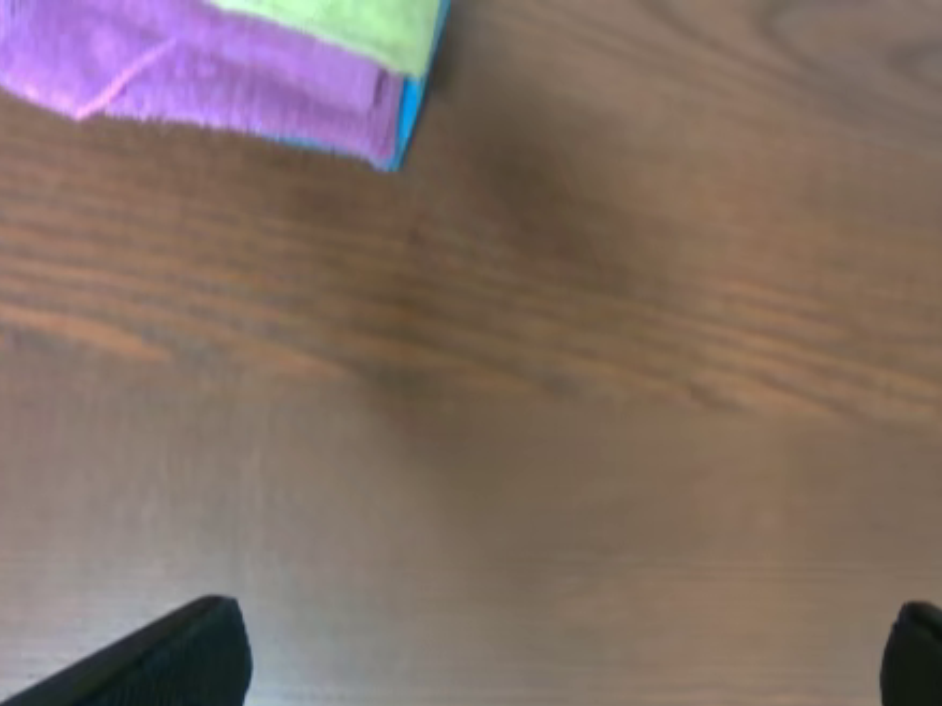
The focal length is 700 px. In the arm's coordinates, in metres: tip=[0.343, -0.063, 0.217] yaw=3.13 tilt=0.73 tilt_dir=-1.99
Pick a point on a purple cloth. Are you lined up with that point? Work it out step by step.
Purple cloth: pixel (151, 61)
Going straight down, the gripper lands at: (384, 564)
Error right in the picture: about -0.102 m
Error up in the picture: about 0.188 m
Picture right, in the arm's axes = (cos(yaw), sin(yaw)) = (cos(3.13), sin(3.13)) = (-1.000, 0.012)
Picture up, in the arm's axes = (-sin(yaw), cos(yaw)) = (-0.012, -1.000)
Move = error right * picture right + error up * picture up = -0.102 * (-1.000, 0.012) + 0.188 * (-0.012, -1.000) = (0.100, -0.189) m
New position = tip + move = (0.343, -0.063) + (0.100, -0.189) = (0.443, -0.252) m
Length of the move = sqrt(0.100^2 + (-0.189)^2) = 0.214 m
Lined up (within 0.02 m)? 0.214 >= 0.02, so no
